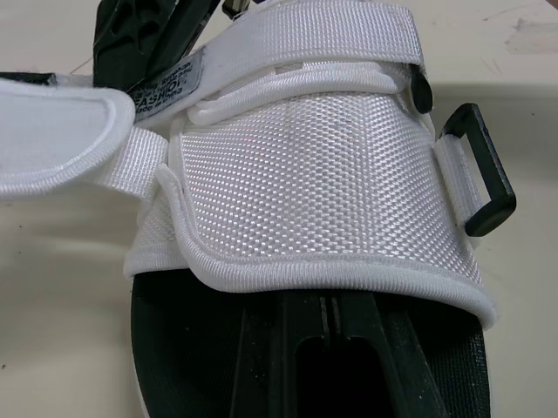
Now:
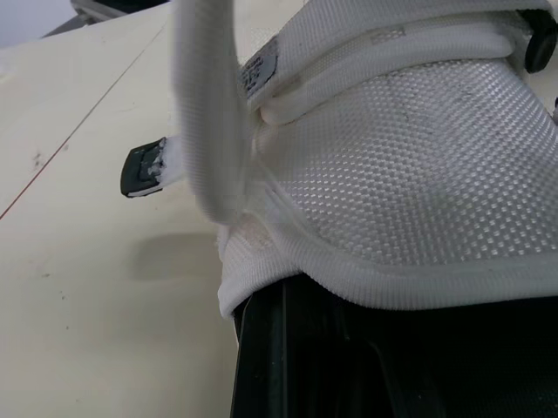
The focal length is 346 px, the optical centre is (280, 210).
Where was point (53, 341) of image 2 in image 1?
out of view
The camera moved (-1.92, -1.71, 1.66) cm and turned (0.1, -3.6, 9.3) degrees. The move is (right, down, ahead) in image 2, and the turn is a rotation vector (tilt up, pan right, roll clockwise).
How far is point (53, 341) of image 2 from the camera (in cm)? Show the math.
Match in image 1: out of view, so can't triangulate
Estimated depth ≈ 12.4 cm
